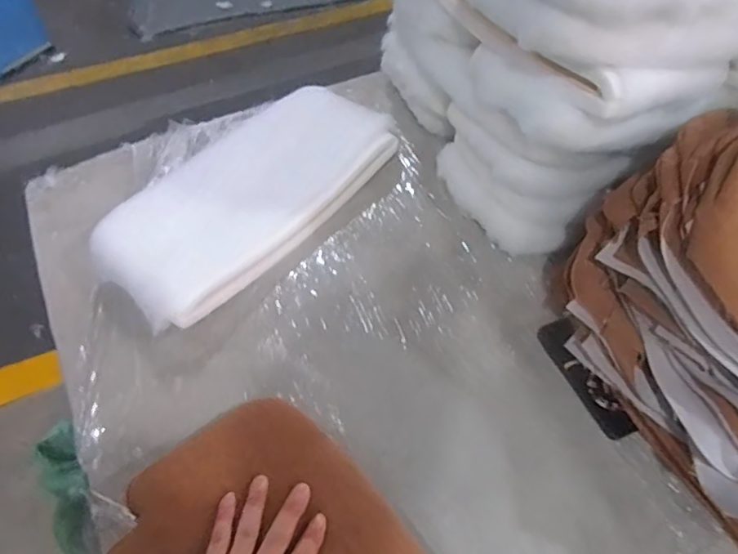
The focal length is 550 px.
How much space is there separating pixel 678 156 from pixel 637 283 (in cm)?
14.1

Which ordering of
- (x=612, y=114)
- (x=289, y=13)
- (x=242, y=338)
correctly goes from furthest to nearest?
(x=289, y=13)
(x=242, y=338)
(x=612, y=114)

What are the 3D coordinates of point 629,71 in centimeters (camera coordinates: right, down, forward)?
(26.4, -20.8, 55.9)

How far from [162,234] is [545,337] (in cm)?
53.7

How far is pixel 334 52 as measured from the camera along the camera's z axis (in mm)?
2368

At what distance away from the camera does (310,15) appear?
8.229ft

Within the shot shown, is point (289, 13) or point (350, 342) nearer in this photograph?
point (350, 342)

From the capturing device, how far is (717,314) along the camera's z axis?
0.536m

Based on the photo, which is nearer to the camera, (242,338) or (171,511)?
(171,511)

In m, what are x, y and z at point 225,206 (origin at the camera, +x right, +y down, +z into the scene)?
(-0.201, -0.099, 0.772)

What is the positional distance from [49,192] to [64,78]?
5.422ft

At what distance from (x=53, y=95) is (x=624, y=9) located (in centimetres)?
222.8

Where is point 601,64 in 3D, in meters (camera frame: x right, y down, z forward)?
(0.235, -0.214, 0.558)

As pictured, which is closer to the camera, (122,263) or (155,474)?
(155,474)

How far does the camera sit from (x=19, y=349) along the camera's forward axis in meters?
1.552

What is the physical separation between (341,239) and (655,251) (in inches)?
16.69

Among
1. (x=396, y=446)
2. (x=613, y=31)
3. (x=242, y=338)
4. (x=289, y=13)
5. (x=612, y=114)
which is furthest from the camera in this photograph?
(x=289, y=13)

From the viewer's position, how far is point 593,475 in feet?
2.090

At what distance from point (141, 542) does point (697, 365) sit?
58.2 cm

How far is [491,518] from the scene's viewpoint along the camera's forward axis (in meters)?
0.621

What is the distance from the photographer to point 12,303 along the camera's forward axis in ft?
5.309

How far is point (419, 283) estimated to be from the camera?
0.794 m

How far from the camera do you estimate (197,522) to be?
0.542 metres
